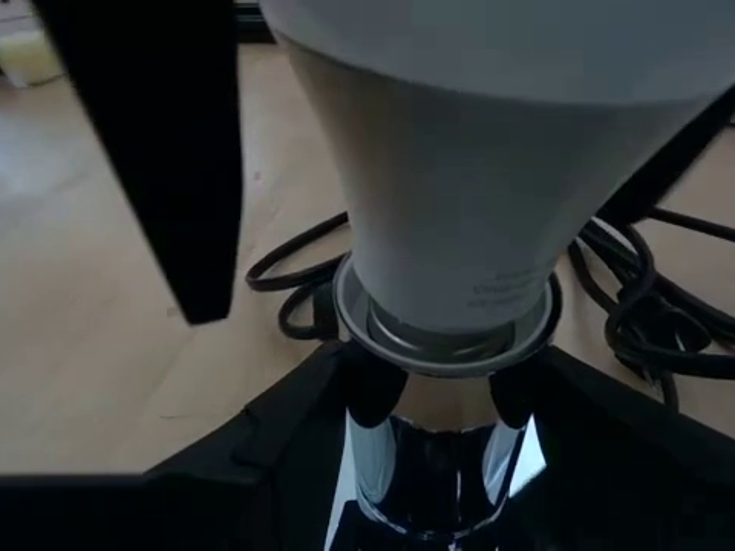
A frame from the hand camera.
- What's the depth of the spot at pixel 418,254 in this frame? (in mm) Tell me briefly.
- Somewhere near 66 millimetres.
- If I'm looking through this camera, how far away is the spot at pixel 121,423? (in mm) Tell me briefly.
- The spot at pixel 121,423 sits about 160 millimetres away.
- Looking at this photo, is the spot at pixel 731,221 or the spot at pixel 705,387 farther from where the picture was taken? Tell me briefly.
- The spot at pixel 731,221, by depth.
- Estimate the depth separation of the spot at pixel 421,435 relative to the spot at pixel 466,88. (in mm) Tell me briefly.
- by 47 millimetres
- What's the depth of the spot at pixel 250,259 in this frame? (in mm) Tell me briefly.
- Close to 216 millimetres.
- If you stretched a string from the spot at pixel 466,88 straight to the spot at pixel 250,259, how long would it be? (in mm) Tell me briefly.
- Around 182 millimetres.
